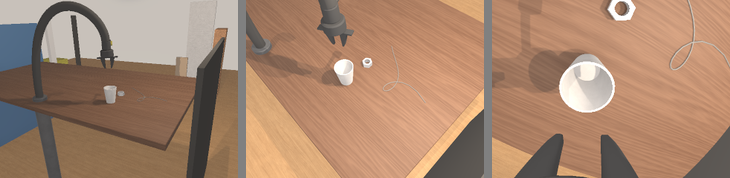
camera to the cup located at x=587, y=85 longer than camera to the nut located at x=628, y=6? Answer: yep
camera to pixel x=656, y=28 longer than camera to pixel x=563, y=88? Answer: yep
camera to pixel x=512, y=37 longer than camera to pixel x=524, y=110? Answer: nope
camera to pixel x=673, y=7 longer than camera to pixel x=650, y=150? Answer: nope
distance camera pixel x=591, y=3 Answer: about 28.5cm
